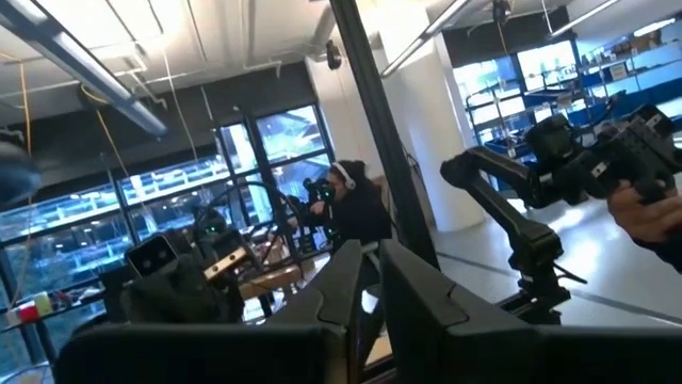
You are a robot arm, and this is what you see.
[request] Is the surface at <176, 202> in excess of 20 ft from the lens?
[reply] No
[request] What's the additional depth of the surface at <636, 63> compared with the surface at <45, 76> (feet)? Answer in a sentence.
[reply] It's 3.1 ft farther away.
[request] What is the depth separation between the surface at <467, 276> and the surface at <248, 28>, the farther of the two (feet)? Answer in a sentence.
[reply] My estimate is 2.8 ft.
[request] How far does the camera sit from the surface at <207, 108> (feet)? Answer in a sentence.
[reply] It's roughly 14.8 ft from the lens.
[request] How far back from the lens is the surface at <30, 42> (feet)? Tell me briefly.
[reply] Around 6.1 ft.
